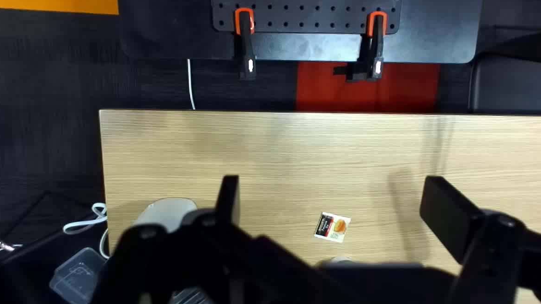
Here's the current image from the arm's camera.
Tell me the distance between the sachet at pixel (332,227) and the spot at pixel (389,296).

roughly 0.652 metres

Need depth of the sachet at pixel (332,227) from the camera.

roughly 0.718 metres

Does the spot at pixel (389,296) lie beyond 0.1 metres of the camera? (yes/no)

no

How far is the spot at pixel (325,96) away from the spot at pixel (211,36)?

roughly 0.945 metres

Let me check the distance from the spot at pixel (424,62) to the spot at pixel (433,242).

roughly 0.397 metres

What's the camera's distance to the spot at pixel (325,96)?

roughly 1.483 metres

